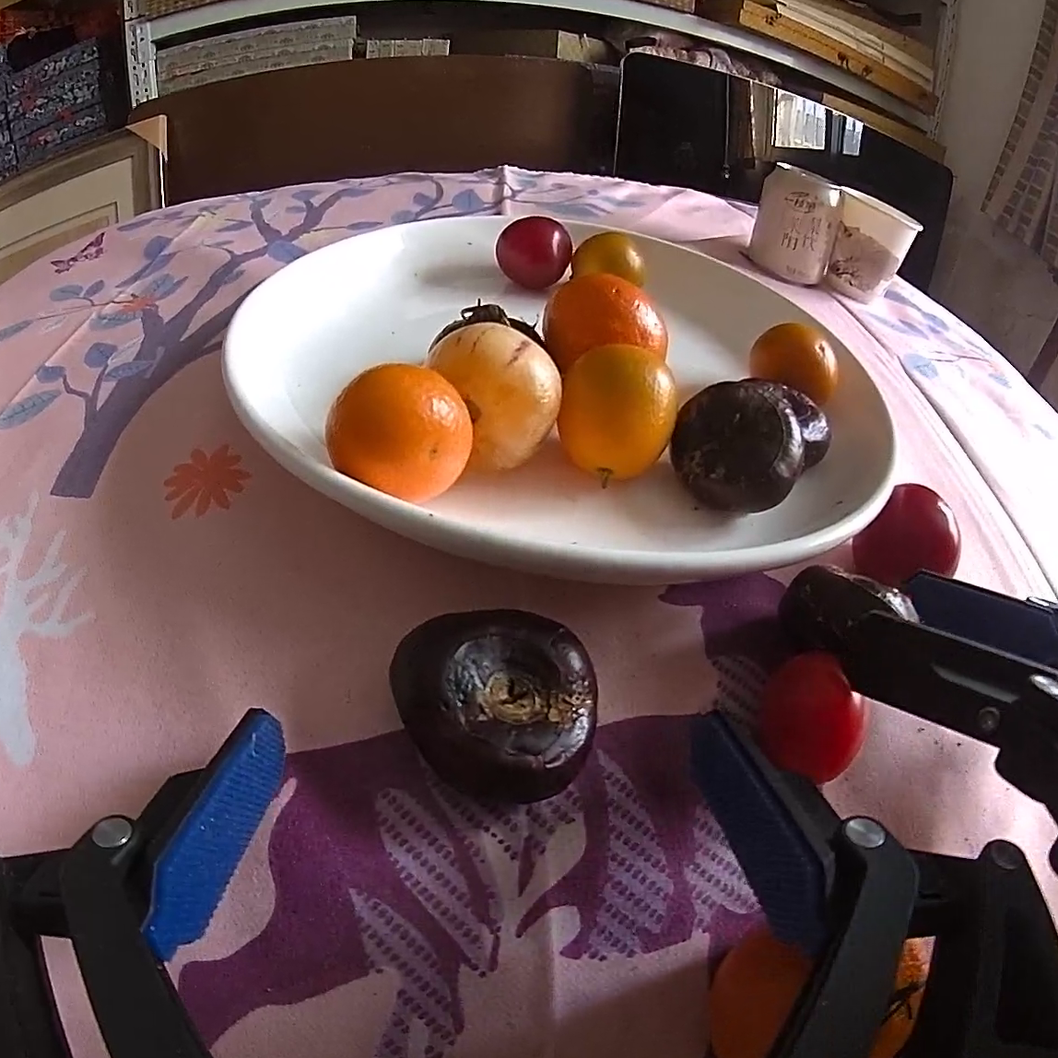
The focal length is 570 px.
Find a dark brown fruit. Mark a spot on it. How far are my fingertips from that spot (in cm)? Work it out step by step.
Where the fingertips would meet: at (486, 714), depth ≈ 13.1 cm
Dark brown fruit: at (495, 707), depth ≈ 11.1 cm
Ahead = object depth − fingertip depth = 11.1 − 13.1 = -2.0 cm
Right of the fingertips ≈ 0.2 cm
Down from the fingertips ≈ -0.6 cm
Straight-line distance = √(ahead² + right² + down²) = √((-2.0)² + 0.2² + (-0.6)²) = 2.1 cm
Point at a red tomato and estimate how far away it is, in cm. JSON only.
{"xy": [808, 716], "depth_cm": 11.3}
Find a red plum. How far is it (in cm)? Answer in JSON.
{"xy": [910, 541], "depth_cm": 14.1}
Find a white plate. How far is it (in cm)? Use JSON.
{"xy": [329, 347], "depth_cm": 20.8}
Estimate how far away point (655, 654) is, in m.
0.14
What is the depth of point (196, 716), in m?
0.12
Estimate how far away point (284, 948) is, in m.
0.09
